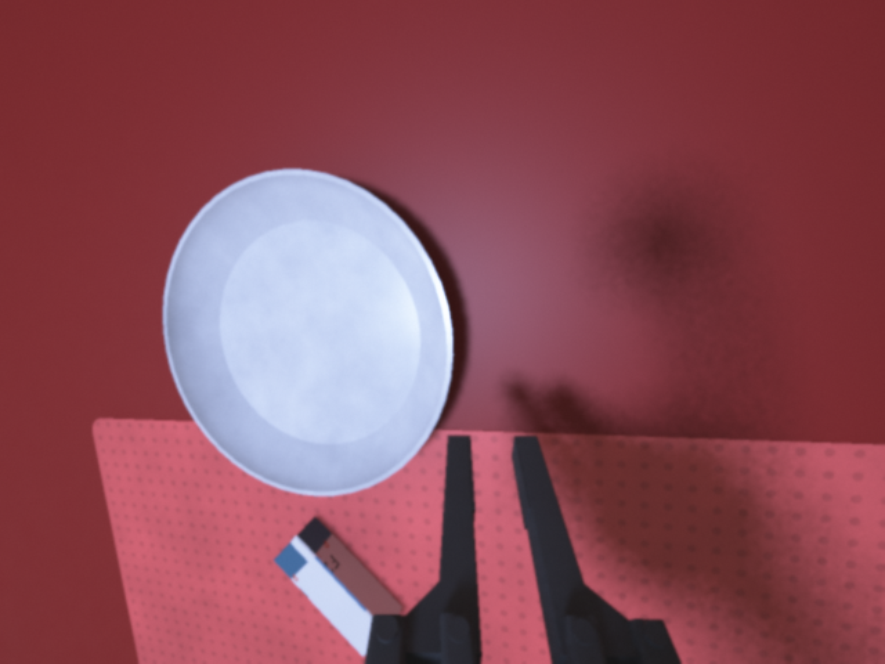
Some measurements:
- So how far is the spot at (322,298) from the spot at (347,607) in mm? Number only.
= 175
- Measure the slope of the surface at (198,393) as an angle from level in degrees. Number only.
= 48
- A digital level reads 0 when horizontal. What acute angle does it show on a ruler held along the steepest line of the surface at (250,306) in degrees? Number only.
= 0
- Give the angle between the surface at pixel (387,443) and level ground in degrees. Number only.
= 39
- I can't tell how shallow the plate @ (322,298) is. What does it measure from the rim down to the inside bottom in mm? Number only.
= 18
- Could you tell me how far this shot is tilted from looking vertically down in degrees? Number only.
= 17
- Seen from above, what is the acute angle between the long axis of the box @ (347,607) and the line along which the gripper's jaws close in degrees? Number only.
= 41
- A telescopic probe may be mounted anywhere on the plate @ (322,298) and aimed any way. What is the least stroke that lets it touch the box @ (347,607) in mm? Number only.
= 28
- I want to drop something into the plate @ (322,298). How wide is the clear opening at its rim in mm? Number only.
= 166
